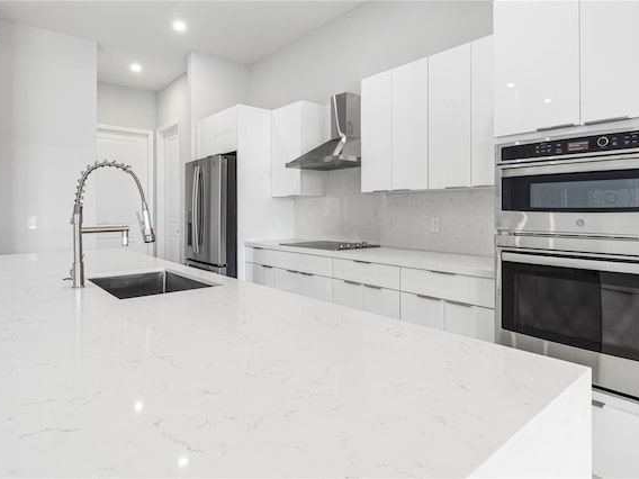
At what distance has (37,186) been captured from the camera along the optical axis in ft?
13.1

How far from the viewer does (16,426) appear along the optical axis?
55 cm

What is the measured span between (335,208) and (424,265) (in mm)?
1602

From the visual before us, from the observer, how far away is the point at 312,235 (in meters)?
4.06

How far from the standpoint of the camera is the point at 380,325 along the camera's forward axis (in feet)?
3.35

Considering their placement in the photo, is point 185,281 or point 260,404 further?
point 185,281

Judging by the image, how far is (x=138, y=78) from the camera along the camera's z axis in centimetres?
535

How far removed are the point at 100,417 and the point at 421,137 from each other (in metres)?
2.43

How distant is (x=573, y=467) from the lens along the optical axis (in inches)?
25.4

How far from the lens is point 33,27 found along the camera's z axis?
3953mm

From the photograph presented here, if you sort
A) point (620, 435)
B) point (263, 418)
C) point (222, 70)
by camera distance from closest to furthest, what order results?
point (263, 418) → point (620, 435) → point (222, 70)

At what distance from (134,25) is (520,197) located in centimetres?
386

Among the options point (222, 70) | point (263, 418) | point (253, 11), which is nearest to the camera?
point (263, 418)

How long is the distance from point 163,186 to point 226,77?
74.4 inches

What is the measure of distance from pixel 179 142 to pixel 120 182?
1200 millimetres

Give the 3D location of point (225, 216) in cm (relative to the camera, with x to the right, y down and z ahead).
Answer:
(-85, -21, 377)

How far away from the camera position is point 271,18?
3832 millimetres

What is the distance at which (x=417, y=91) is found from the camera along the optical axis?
2.64m

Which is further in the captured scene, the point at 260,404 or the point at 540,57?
the point at 540,57

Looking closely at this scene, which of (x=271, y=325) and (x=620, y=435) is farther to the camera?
(x=620, y=435)

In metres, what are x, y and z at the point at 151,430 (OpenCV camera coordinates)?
(-0.22, 0.24, 0.54)

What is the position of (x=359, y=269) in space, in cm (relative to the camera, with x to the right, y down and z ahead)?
(27, 20, 277)

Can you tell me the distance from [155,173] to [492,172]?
15.9 feet
